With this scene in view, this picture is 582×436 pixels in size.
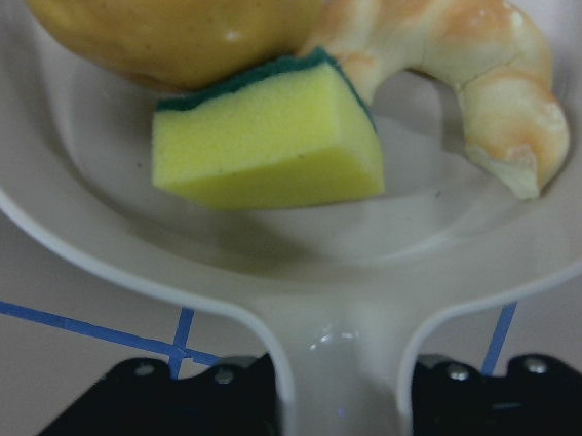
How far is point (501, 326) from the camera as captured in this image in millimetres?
368

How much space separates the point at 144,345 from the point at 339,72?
29.7 centimetres

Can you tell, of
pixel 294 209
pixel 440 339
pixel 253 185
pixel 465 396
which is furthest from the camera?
pixel 440 339

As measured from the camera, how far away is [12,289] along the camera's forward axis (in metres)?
0.365

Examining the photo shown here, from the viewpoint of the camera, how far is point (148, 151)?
6.93 inches

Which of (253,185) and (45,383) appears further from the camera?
(45,383)

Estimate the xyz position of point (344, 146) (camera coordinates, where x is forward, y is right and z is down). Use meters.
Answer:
(0.132, 0.015, -0.020)

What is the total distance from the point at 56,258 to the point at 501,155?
323 millimetres

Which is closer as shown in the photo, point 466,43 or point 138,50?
point 138,50

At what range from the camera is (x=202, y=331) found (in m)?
0.368

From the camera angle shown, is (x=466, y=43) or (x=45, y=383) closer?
(x=466, y=43)

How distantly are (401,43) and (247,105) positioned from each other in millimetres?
62

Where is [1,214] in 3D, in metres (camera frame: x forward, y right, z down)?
(0.358, -0.215, -0.002)

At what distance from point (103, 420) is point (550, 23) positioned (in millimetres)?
200

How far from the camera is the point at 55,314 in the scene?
0.368 m

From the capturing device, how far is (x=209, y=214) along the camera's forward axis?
17.4cm

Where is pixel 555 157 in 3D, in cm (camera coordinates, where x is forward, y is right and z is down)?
(16.1, 9.0, -2.0)

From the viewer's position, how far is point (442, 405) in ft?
0.329

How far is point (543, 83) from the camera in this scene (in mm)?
162

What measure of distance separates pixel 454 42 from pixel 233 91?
0.256 feet

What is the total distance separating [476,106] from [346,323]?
94mm

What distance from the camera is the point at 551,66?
166mm

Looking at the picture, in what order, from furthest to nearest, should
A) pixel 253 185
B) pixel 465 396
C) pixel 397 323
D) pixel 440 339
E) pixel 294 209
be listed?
pixel 440 339, pixel 294 209, pixel 253 185, pixel 397 323, pixel 465 396
